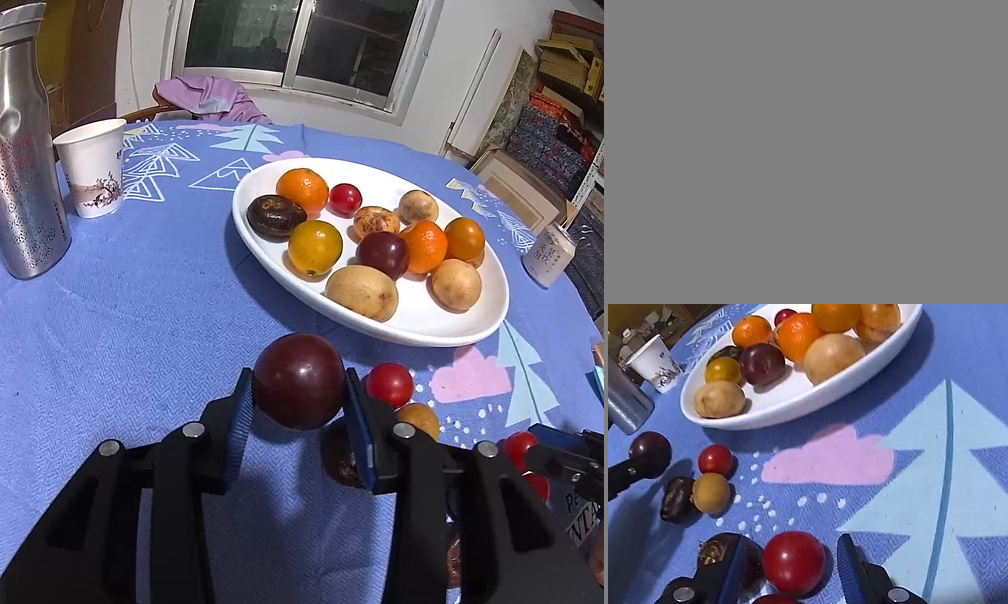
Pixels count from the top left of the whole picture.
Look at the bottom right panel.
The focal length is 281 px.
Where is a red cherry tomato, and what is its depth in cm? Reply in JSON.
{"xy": [794, 569], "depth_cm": 11.7}
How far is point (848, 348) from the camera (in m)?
0.175
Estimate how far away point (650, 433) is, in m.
0.199
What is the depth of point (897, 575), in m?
0.116
